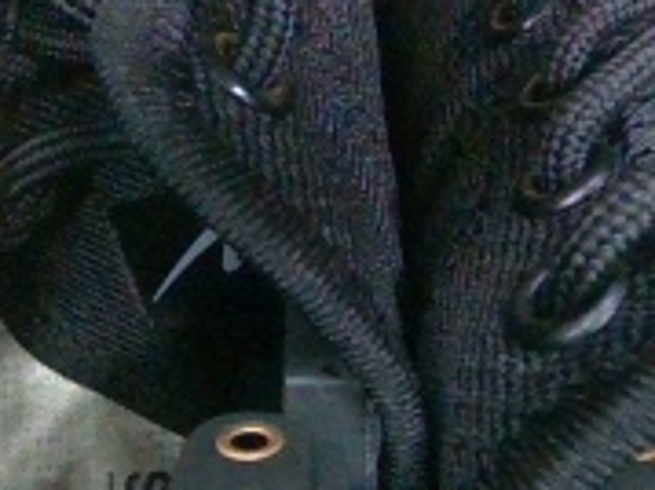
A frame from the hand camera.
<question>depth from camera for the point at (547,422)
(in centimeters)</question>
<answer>approx. 7.4 cm</answer>
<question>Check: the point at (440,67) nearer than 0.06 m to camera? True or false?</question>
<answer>false</answer>
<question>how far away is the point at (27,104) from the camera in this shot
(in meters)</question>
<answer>approx. 0.096 m</answer>
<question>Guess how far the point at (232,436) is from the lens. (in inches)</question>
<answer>approx. 2.9 in</answer>
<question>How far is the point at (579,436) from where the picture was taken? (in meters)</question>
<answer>approx. 0.070 m</answer>
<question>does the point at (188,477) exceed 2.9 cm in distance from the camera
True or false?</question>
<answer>true</answer>
